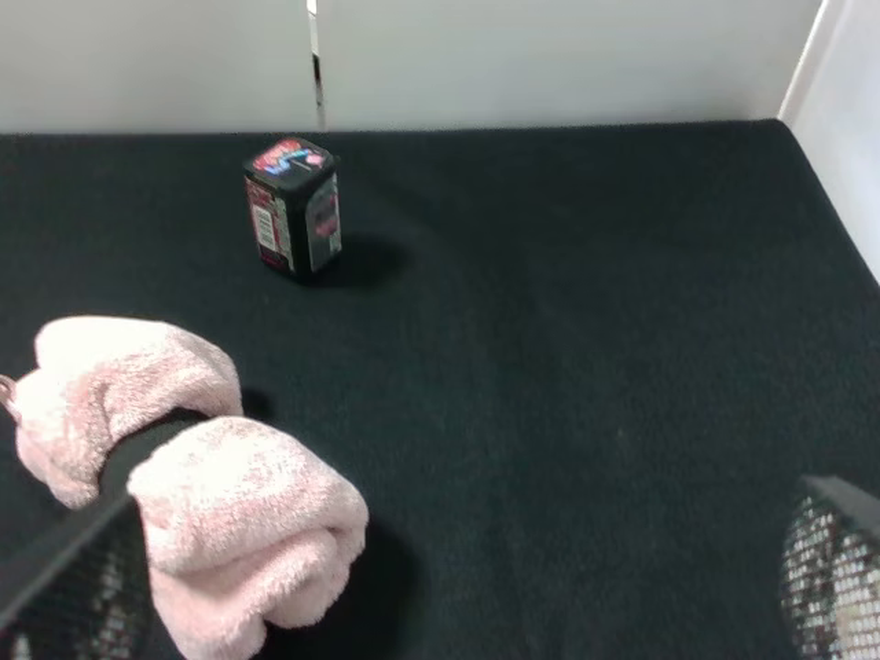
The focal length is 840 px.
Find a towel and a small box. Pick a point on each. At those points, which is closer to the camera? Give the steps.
Towel: pixel (255, 528), depth ≈ 32.8 cm
Small box: pixel (292, 178), depth ≈ 48.7 cm
Compare the depths: 32.8 < 48.7
Answer: towel
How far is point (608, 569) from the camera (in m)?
0.409
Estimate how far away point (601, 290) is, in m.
0.542
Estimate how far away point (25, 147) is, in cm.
61.6
